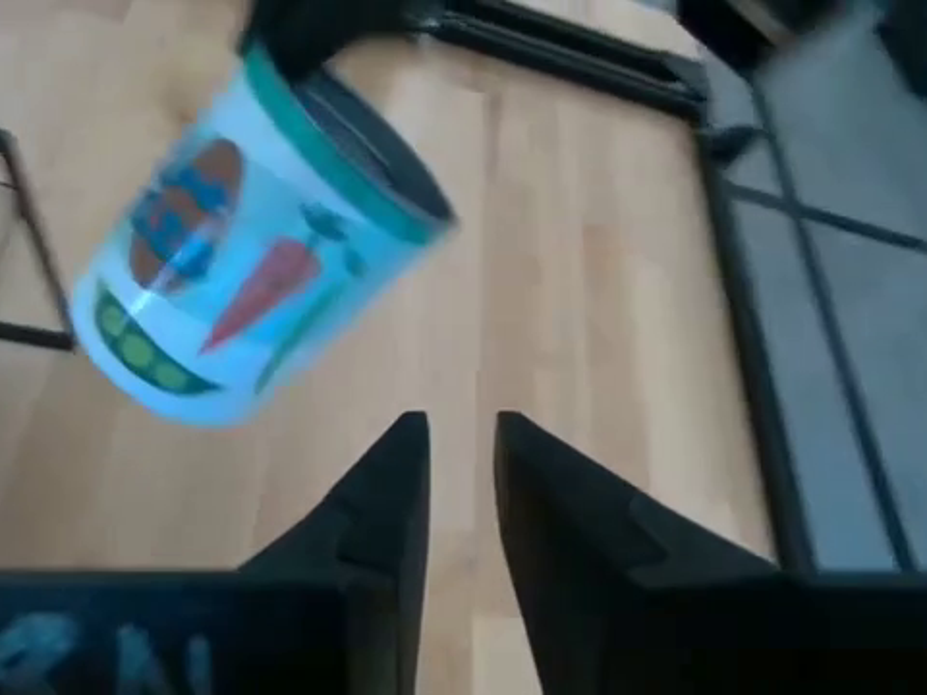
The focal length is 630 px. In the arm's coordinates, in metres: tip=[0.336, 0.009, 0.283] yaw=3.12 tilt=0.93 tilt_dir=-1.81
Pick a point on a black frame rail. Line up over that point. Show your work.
Black frame rail: pixel (47, 340)
Spot straight below the gripper: (274, 632)
Offset right in the picture ~ -0.157 m
Offset up in the picture ~ 0.160 m
Picture right, in the arm's axes = (cos(yaw), sin(yaw)) = (cos(3.12), sin(3.12)) = (-1.000, 0.022)
Picture up, in the arm's axes = (-sin(yaw), cos(yaw)) = (-0.022, -1.000)
Move = offset right * picture right + offset up * picture up = -0.157 * (-1.000, 0.022) + 0.160 * (-0.022, -1.000) = (0.153, -0.163) m
New position = tip + move = (0.336, 0.009) + (0.153, -0.163) = (0.489, -0.154) m
Length of the move = sqrt(0.153**2 + (-0.163)**2) = 0.224 m
Lined up before the move (within 0.02 m)? 0.224 >= 0.02, so no
